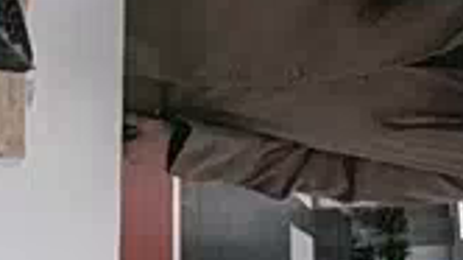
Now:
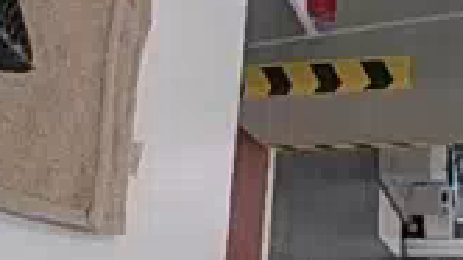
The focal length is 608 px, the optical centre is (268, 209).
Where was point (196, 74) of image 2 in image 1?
[80, 24]
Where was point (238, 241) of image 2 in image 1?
[148, 200]
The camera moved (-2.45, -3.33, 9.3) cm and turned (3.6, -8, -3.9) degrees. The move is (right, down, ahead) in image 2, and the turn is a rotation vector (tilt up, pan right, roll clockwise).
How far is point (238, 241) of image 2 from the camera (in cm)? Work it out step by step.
In image 1: (148, 200)
Lens distortion: small
With the camera's turn undone = (148, 200) rotated by (-3.6, 8, 3.9) degrees = (234, 233)
Parallax in y = 233 − 241 = -8 px, too small to triangulate
Depth ≈ 283.3 cm
